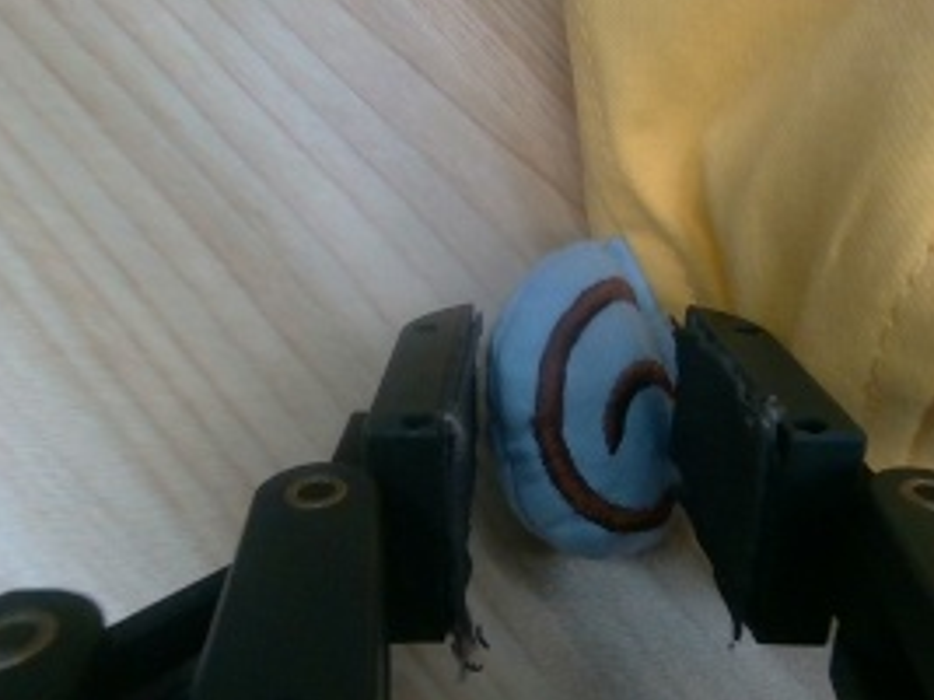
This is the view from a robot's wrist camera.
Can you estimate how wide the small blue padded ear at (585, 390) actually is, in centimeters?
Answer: 2 centimeters.
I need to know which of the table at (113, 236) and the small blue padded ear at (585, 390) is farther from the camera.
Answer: The table.
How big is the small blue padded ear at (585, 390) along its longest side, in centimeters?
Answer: 4 centimeters.
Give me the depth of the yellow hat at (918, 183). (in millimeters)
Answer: 90 millimeters.
